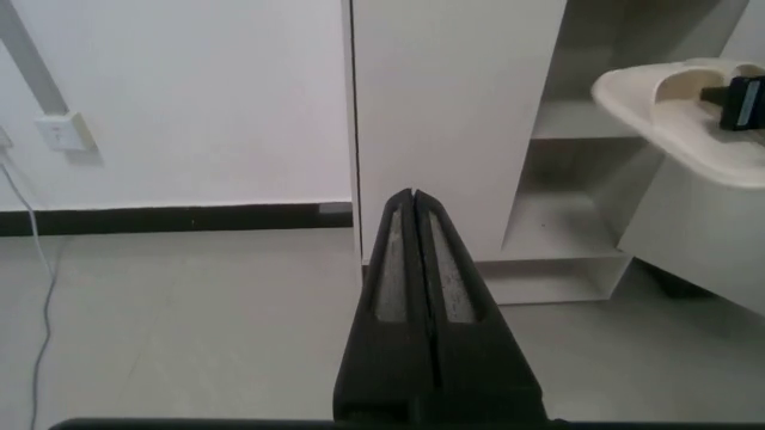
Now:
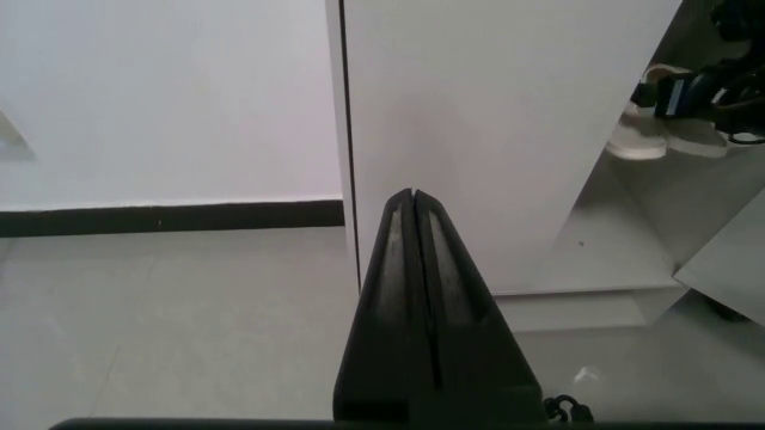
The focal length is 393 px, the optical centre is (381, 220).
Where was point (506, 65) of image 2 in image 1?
[458, 65]
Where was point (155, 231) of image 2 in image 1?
[189, 229]
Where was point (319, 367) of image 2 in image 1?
[328, 332]
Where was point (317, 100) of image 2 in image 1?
[329, 116]
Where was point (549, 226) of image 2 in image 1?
[504, 193]
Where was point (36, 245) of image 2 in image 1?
[87, 241]
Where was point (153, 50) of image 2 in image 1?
[207, 77]
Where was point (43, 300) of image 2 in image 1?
[94, 283]
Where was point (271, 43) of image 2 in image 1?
[296, 71]
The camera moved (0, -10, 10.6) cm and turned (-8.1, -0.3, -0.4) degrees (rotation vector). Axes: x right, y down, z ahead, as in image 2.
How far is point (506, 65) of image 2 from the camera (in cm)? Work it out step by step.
Match in image 1: (458, 65)
Lens distortion: small
With the camera's turn undone = (458, 65) rotated by (8.1, 0.3, 0.4) degrees = (467, -3)
Shift in y = -3 - 65 = -68 px
Pixels from centre = -3 - 220 = -223 px
Depth = (focal length × move down - pixels from centre × move ahead) / shift = (393 × (-10) - (-223) × 10.6) / (-68) = (-3930 - (-2363.8)) / (-68) = -1566.2 / (-68) = 23.0 cm
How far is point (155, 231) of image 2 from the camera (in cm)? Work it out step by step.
Match in image 1: (189, 229)
Lens distortion: small
With the camera's turn undone = (189, 229) rotated by (8.1, 0.3, 0.4) degrees = (190, 172)
Shift in y = 172 - 231 = -59 px
Pixels from centre = 172 - 220 = -48 px
Depth = (focal length × move down - pixels from centre × move ahead) / shift = (393 × (-10) - (-48) × 10.6) / (-59) = (-3930 - (-508.8)) / (-59) = -3421.2 / (-59) = 58.0 cm
